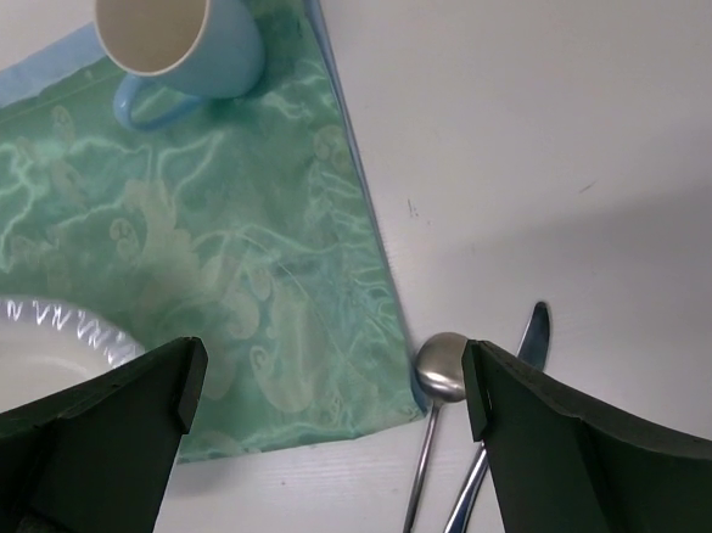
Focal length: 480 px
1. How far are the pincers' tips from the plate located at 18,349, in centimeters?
about 35.4 centimeters
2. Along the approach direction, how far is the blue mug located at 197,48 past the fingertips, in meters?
about 0.209 meters
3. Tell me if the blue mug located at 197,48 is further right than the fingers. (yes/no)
no
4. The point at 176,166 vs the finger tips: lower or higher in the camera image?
higher
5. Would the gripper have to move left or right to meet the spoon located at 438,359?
right
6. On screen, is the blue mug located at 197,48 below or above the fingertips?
above
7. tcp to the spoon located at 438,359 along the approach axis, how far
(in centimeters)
about 11.0 centimeters
